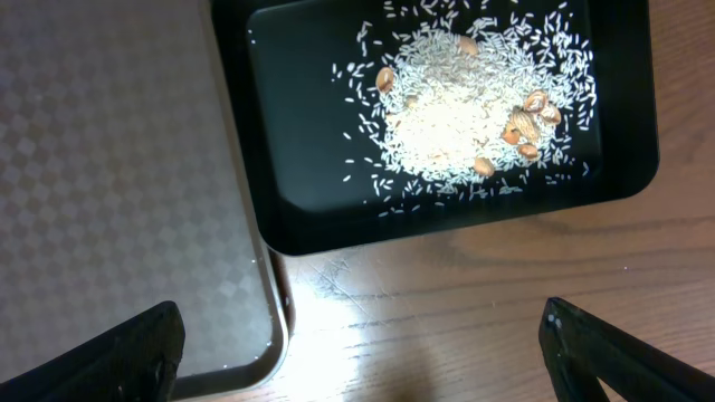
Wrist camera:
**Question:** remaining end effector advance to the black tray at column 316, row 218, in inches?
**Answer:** 7.0 inches

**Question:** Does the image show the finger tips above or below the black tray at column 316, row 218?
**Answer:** below

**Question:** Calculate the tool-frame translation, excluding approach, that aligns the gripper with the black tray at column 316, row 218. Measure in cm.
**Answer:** 3.0 centimeters to the left and 6.0 centimeters down

